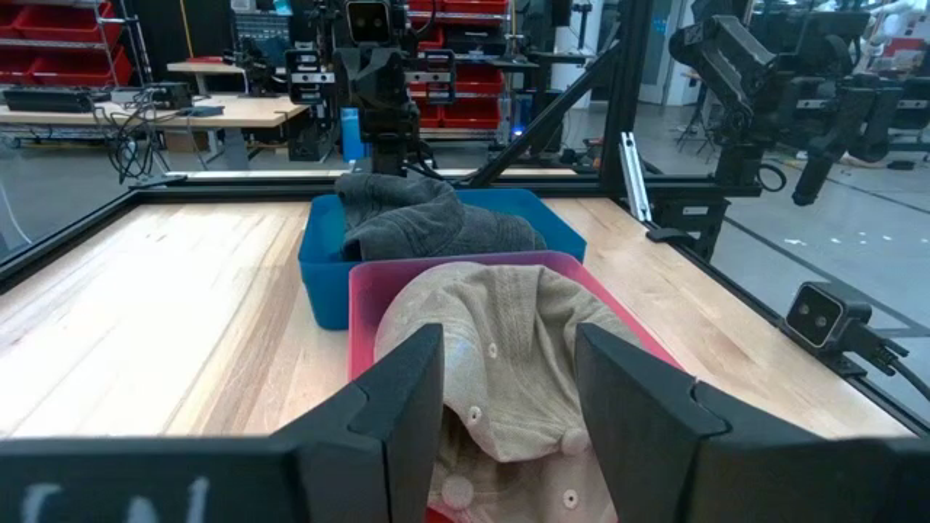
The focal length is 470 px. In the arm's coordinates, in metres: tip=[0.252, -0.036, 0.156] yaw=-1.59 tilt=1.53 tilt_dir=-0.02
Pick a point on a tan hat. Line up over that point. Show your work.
Tan hat: pixel (502, 363)
Where the gripper would land: below the image
Error right in the image ≈ 0.010 m
Error up in the image ≈ 0.132 m
Image right, in the arm's axes = (cos(yaw), sin(yaw)) = (cos(-1.59), sin(-1.59)) = (-0.019, -1.000)
Image up, in the arm's axes = (-sin(yaw), cos(yaw)) = (1.000, -0.019)
Move = error right × image right + error up × image up = 0.010 × (-0.019, -1.000) + 0.132 × (1.000, -0.019) = (0.132, -0.013) m
New position = tip + move = (0.252, -0.036) + (0.132, -0.013) = (0.384, -0.049) m
Distance to move = √(0.132² + (-0.013)²) = 0.133 m
Lined up before the move (within 0.02 m)? 0.133 ≥ 0.02, so no
